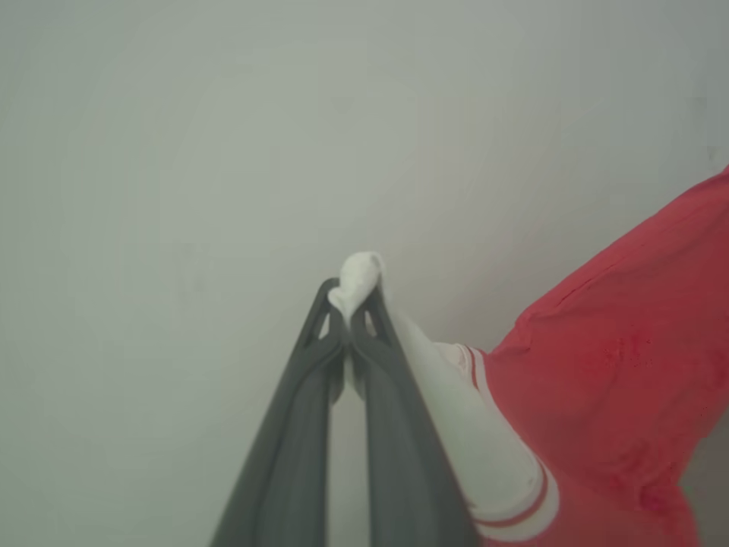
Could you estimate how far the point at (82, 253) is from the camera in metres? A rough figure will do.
0.27 m.
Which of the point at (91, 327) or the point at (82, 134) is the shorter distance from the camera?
The point at (82, 134).
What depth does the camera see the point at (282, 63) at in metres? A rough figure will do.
0.27 m.
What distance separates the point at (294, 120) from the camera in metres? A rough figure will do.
0.29 m.
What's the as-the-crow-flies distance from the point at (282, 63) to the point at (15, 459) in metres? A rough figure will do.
0.39 m.
